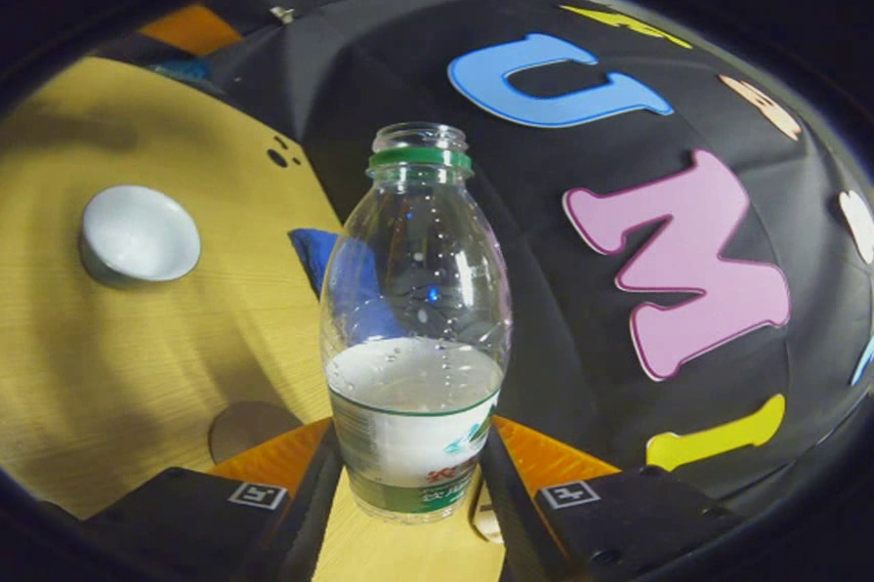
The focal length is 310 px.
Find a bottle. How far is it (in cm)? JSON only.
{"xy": [416, 321], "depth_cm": 8.7}
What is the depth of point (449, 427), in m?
0.10
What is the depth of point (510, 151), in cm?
37.0
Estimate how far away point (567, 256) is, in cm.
37.6
